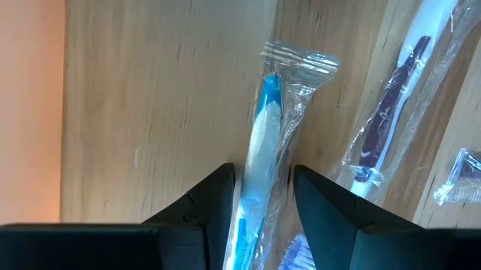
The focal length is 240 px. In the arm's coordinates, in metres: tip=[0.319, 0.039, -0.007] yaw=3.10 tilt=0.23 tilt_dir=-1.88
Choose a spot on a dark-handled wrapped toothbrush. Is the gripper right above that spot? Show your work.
Dark-handled wrapped toothbrush: at (391, 112)
Going straight down, the gripper lands at: (264, 179)
Gap right in the picture: about 0.046 m
Gap up in the picture: about 0.031 m
Picture right, in the arm's axes = (cos(yaw), sin(yaw)) = (cos(3.10), sin(3.10)) = (-0.999, 0.042)
Picture up, in the arm's axes = (-sin(yaw), cos(yaw)) = (-0.042, -0.999)
Move = gap right * picture right + gap up * picture up = 0.046 * (-0.999, 0.042) + 0.031 * (-0.042, -0.999) = (-0.047, -0.029) m
New position = tip + move = (0.319, 0.039) + (-0.047, -0.029) = (0.272, 0.010) m
Length of the move = sqrt((-0.047)^2 + (-0.029)^2) = 0.055 m
Lined up (within 0.02 m)? 0.055 >= 0.02, so no
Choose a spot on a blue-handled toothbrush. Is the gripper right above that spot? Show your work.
Blue-handled toothbrush: at (258, 142)
Going straight down, the gripper lands at: (264, 179)
Gap right in the picture: about -0.004 m
Gap up in the picture: about 0.019 m
Picture right, in the arm's axes = (cos(yaw), sin(yaw)) = (cos(3.10), sin(3.10)) = (-0.999, 0.042)
Picture up, in the arm's axes = (-sin(yaw), cos(yaw)) = (-0.042, -0.999)
Move = gap right * picture right + gap up * picture up = -0.004 * (-0.999, 0.042) + 0.019 * (-0.042, -0.999) = (0.003, -0.019) m
New position = tip + move = (0.319, 0.039) + (0.003, -0.019) = (0.322, 0.020) m
Length of the move = sqrt(0.003^2 + (-0.019)^2) = 0.019 m
Lined up (within 0.02 m)? 0.019 < 0.02, so yes
